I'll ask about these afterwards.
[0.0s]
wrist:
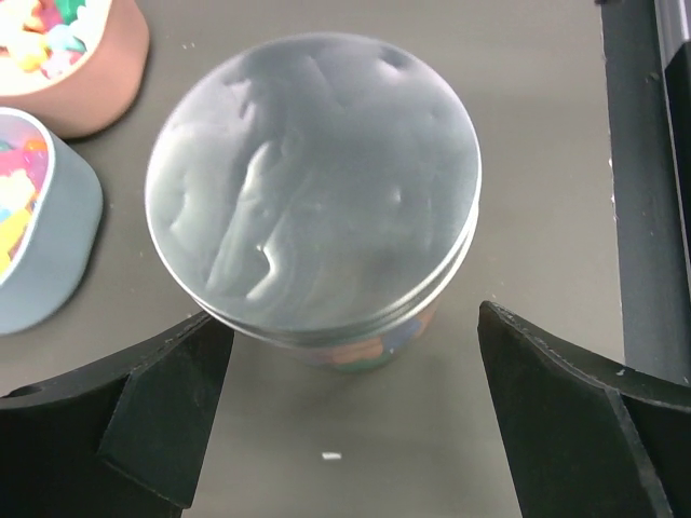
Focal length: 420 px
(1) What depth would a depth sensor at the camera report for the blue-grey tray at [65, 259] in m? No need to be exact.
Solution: 0.19 metres
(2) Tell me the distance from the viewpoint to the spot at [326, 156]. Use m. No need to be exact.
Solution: 0.10 metres
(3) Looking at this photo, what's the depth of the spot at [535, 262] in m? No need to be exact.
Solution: 0.19 metres
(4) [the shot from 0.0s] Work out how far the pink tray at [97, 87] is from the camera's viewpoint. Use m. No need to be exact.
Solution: 0.22 metres
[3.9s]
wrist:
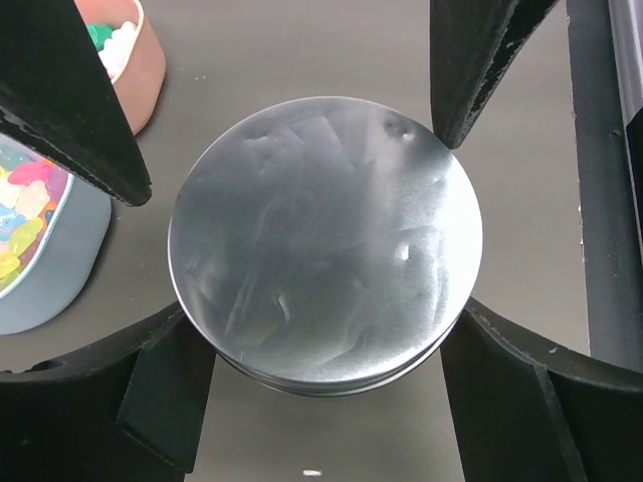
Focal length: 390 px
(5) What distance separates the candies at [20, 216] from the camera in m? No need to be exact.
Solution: 0.21 metres
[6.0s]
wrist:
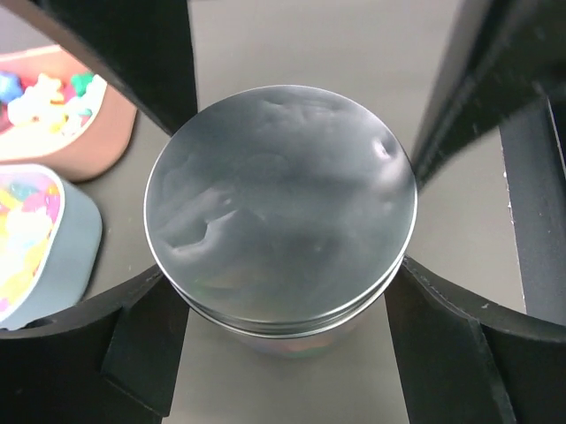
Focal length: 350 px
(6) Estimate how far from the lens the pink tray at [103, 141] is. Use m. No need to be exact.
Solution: 0.24 metres
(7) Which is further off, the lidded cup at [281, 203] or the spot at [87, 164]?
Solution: the spot at [87, 164]
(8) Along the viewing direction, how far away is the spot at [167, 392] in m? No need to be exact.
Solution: 0.11 metres
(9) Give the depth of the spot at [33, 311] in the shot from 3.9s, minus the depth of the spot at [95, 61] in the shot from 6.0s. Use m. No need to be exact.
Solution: 0.09 metres
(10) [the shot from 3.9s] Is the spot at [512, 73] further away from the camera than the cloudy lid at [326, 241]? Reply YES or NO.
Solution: YES
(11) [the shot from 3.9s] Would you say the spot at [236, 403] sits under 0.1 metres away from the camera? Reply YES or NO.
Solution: NO
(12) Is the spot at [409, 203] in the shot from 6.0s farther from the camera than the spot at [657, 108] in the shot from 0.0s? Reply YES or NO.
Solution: NO
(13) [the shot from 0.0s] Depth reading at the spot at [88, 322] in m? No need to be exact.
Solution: 0.20 metres
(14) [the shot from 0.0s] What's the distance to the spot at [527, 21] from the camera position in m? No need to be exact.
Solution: 0.24 metres
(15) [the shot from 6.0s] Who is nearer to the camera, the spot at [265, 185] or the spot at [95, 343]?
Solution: the spot at [95, 343]
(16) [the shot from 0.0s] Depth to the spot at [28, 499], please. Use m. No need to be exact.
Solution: 0.06 metres
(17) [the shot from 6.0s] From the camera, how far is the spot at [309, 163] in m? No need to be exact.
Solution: 0.10 metres
